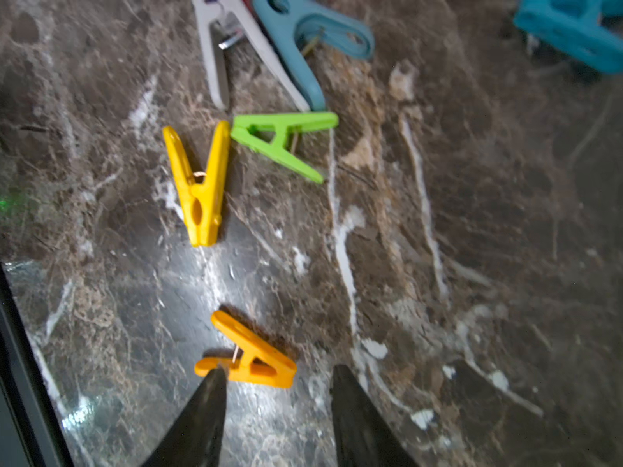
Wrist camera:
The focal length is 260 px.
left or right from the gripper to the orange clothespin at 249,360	left
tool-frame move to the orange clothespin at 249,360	left 0.014 m / down 0.020 m / forward 0.025 m
